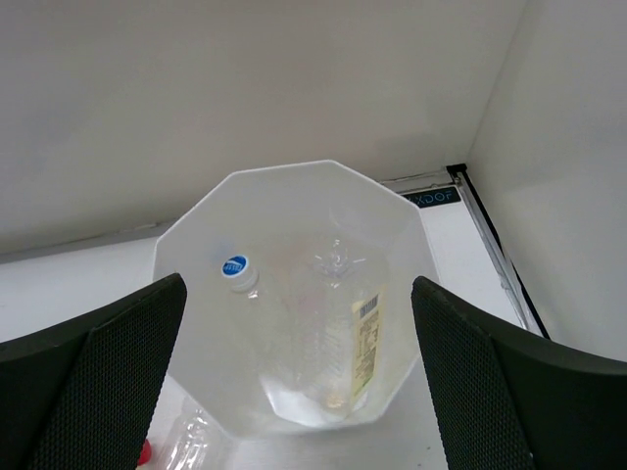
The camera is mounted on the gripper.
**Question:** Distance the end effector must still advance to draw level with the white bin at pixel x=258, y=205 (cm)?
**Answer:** 16.5 cm in the pointing direction.

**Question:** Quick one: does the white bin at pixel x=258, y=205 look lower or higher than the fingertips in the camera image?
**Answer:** The white bin at pixel x=258, y=205 is higher in the camera image.

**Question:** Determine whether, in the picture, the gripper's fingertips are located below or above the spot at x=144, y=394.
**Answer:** In the picture, the gripper's fingertips are above the spot at x=144, y=394.

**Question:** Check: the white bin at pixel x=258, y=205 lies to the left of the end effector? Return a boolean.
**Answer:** True

